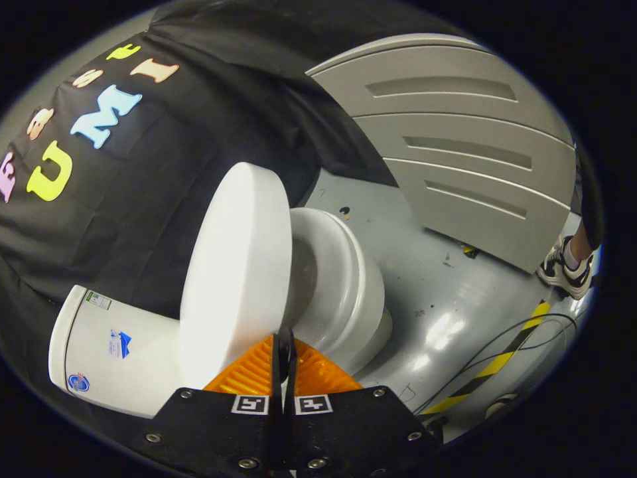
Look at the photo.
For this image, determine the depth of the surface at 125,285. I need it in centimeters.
71.6 centimeters

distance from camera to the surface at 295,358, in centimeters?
10.0 centimeters

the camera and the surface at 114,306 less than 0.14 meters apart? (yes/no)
no

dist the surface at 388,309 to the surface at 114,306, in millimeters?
648 millimeters

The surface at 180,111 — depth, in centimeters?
67.8 centimeters

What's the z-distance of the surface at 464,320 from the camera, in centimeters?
37.4 centimeters

